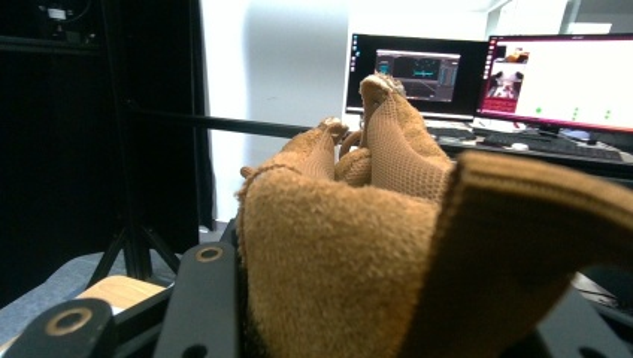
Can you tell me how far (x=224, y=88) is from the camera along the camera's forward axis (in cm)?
164.1

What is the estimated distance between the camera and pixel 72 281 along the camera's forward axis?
128.8 centimetres

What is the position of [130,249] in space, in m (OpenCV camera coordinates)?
(-0.803, 0.310, 1.400)

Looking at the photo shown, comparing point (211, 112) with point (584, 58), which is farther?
point (211, 112)

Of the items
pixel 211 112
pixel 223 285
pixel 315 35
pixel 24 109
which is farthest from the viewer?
pixel 211 112

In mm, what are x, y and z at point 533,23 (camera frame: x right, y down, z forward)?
(2277, -1625, 3363)

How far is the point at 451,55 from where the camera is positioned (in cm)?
143.1

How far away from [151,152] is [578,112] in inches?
68.68

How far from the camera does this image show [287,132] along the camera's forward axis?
1087 mm

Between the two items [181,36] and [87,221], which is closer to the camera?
[181,36]

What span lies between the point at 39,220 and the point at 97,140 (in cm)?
33.6

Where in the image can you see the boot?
[351,239]

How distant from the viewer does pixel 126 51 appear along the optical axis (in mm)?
1200

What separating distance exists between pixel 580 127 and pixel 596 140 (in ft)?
0.268

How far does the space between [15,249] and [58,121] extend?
1.442 ft

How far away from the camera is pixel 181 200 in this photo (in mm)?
1426

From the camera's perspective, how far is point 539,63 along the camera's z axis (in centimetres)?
131.4

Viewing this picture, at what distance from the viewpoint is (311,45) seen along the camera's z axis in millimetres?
1494
